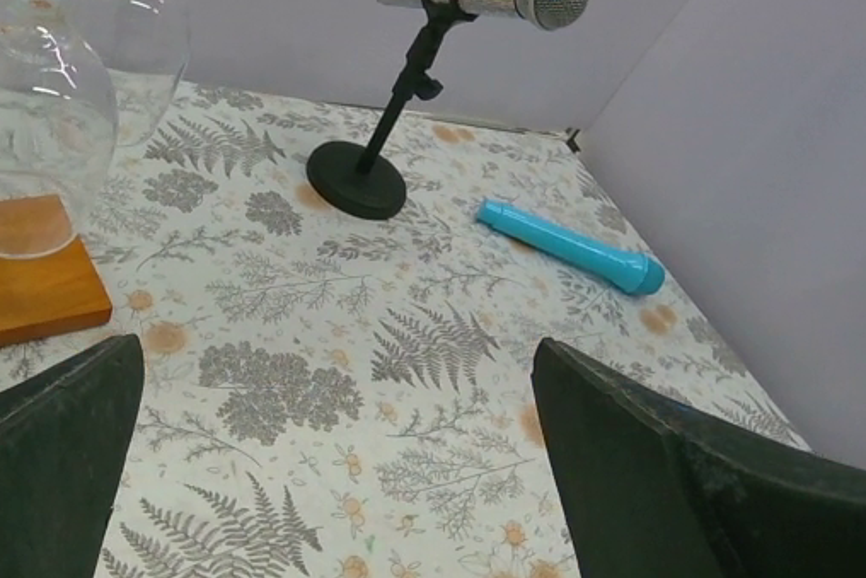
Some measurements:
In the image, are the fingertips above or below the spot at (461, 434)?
Above
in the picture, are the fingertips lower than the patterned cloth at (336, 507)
No
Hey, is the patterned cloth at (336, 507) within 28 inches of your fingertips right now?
Yes
